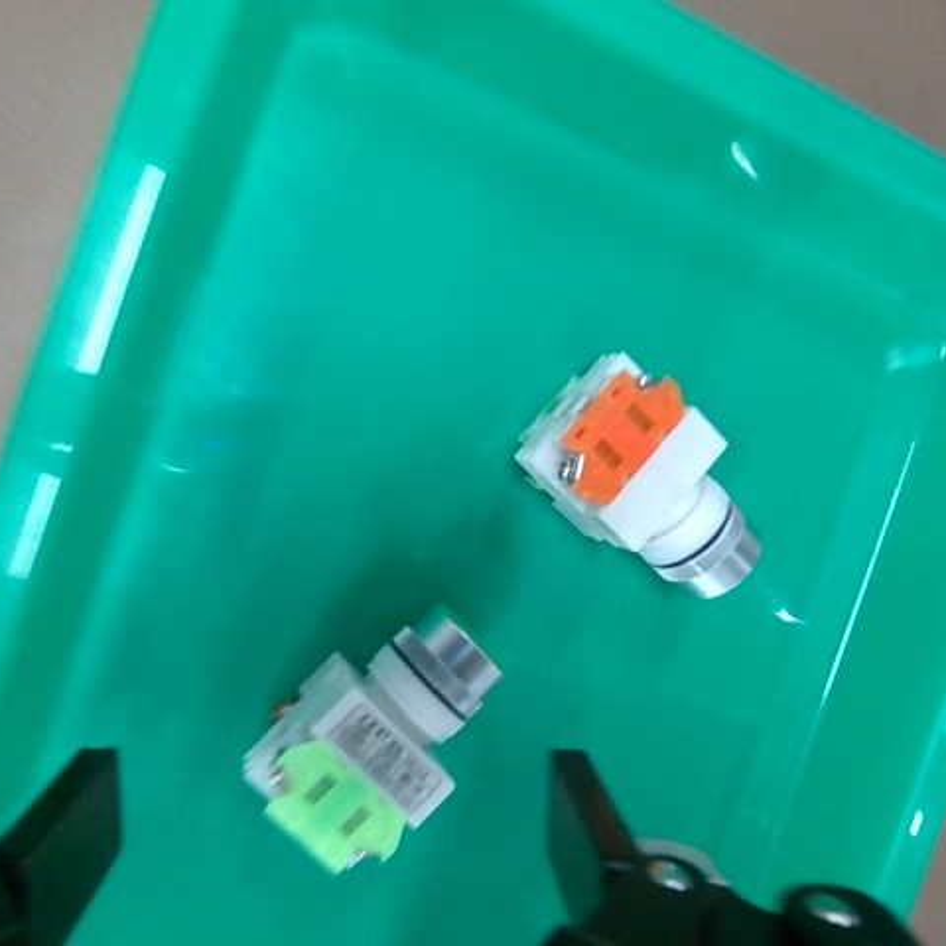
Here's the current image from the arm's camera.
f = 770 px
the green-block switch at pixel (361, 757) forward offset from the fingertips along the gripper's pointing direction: 2.1 cm
